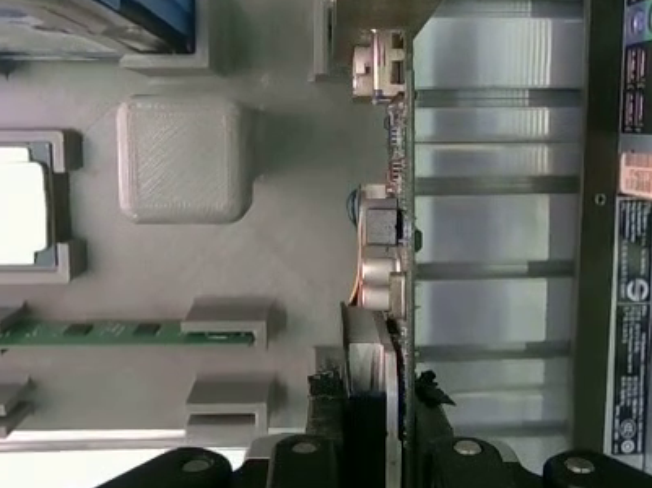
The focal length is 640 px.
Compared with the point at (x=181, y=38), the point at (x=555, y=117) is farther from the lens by 56 millimeters.
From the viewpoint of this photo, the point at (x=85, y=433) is 312 millimeters away.
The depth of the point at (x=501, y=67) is 283 millimeters.
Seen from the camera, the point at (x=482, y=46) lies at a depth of 281 millimeters.
